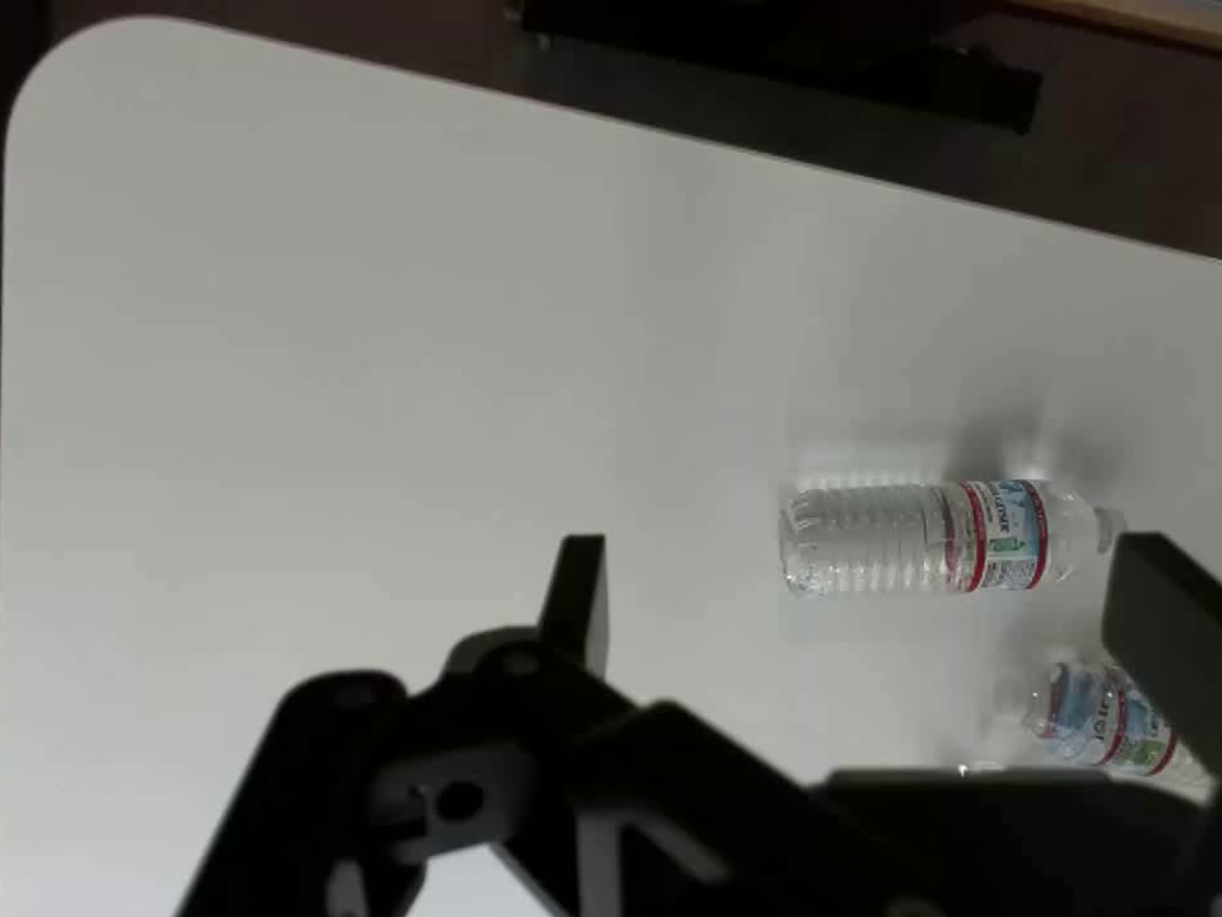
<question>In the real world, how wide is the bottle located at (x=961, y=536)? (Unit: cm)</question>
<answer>6.2 cm</answer>
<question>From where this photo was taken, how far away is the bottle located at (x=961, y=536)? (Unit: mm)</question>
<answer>516 mm</answer>
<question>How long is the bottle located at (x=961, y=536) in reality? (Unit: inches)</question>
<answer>8.1 in</answer>
